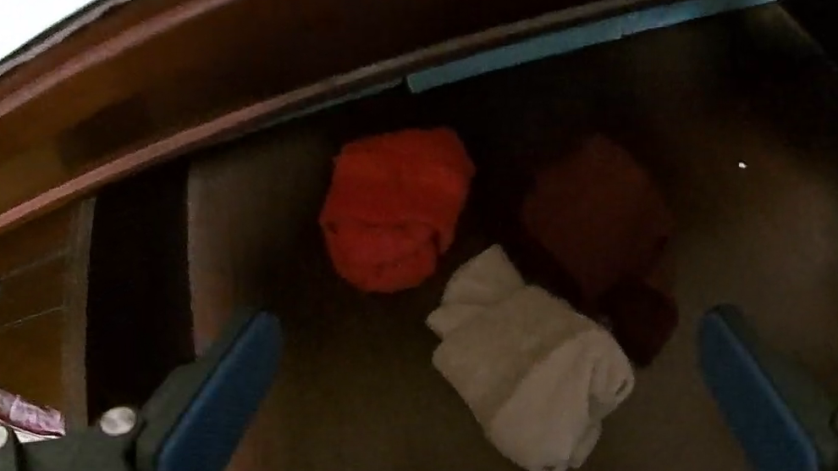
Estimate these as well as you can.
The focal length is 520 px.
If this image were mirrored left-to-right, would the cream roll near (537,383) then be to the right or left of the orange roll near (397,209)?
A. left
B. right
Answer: A
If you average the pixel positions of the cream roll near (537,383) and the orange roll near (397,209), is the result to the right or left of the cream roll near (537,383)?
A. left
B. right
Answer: A
